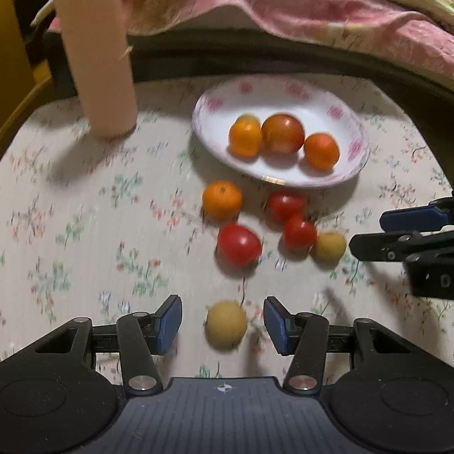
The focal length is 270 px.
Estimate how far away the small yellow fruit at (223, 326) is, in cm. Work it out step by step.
Physical span ≈ 2.9 cm
Edge pixels: (204, 326), (247, 326)
Span in pixels = 247 - 204 = 43 px
Depth = focal length × physical span / span in pixels = 270 × 2.9 / 43 = 18.2 cm
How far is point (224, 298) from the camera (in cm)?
19.7
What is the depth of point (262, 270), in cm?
20.9
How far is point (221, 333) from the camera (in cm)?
16.9
